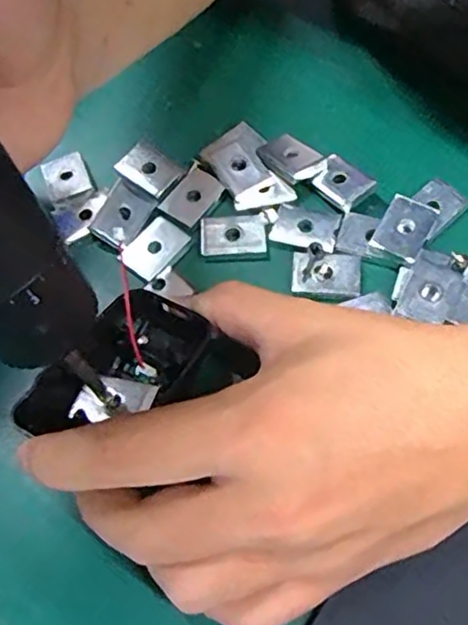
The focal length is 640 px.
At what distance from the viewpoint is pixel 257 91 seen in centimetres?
31.6

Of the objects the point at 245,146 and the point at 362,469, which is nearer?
the point at 362,469

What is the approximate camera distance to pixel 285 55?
0.33 m

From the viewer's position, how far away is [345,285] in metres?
0.26

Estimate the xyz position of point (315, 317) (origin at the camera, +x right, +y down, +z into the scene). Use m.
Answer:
(0.027, 0.002, 0.211)

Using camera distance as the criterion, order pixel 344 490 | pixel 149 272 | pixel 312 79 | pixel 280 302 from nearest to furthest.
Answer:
pixel 344 490
pixel 280 302
pixel 149 272
pixel 312 79

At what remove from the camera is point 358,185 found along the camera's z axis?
27.5cm

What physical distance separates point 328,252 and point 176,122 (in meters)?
0.10

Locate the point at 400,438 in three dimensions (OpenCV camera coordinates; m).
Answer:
(0.047, 0.036, 0.179)

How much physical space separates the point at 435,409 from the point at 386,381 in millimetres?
16

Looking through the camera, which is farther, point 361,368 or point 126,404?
point 126,404

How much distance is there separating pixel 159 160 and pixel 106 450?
0.16 metres

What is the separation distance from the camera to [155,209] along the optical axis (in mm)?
284

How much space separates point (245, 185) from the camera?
0.923ft

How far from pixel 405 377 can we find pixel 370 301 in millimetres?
77

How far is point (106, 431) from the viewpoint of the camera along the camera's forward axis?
0.610 ft

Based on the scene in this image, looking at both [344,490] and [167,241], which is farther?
[167,241]

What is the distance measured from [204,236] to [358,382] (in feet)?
0.39

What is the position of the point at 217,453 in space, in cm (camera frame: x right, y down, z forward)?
(-0.4, 3.8, 17.2)

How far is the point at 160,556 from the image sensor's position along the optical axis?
0.622ft

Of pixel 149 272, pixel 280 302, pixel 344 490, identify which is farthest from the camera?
pixel 149 272

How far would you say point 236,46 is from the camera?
32.7 cm

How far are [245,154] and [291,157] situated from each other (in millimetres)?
21
